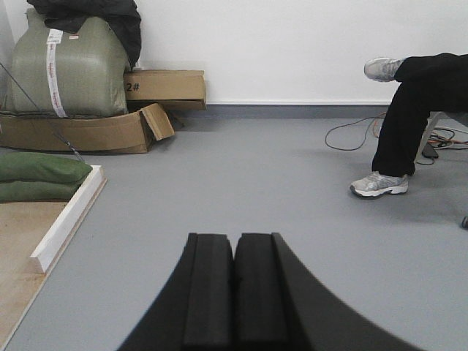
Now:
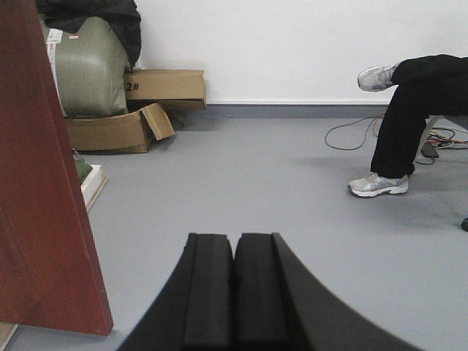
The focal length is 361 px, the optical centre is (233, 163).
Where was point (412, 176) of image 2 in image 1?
[412, 176]
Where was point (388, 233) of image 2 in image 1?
[388, 233]
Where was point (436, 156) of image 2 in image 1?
[437, 156]
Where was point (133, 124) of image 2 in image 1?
[133, 125]
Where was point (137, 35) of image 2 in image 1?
[137, 35]
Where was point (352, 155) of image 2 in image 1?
[352, 155]
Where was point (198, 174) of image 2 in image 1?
[198, 174]
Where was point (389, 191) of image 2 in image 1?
[390, 191]
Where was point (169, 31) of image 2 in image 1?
[169, 31]
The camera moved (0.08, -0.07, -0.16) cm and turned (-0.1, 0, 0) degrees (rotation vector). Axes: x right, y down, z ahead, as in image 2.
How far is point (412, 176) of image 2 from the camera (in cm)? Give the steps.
Match in image 1: (412, 176)
Lens distortion: small
Corrected for the turn = (412, 176) rotated by (0.1, 0, 0) degrees = (412, 175)
Parallax in y = 175 - 176 = -1 px, too small to triangulate
Depth by eye ≈ 192.7 cm
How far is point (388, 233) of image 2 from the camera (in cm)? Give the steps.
Match in image 1: (388, 233)
Lens distortion: small
Corrected for the turn = (388, 233) rotated by (0.1, 0, 0) degrees = (388, 232)
Parallax in y = 232 - 233 = -1 px, too small to triangulate
Depth by eye ≈ 151.8 cm
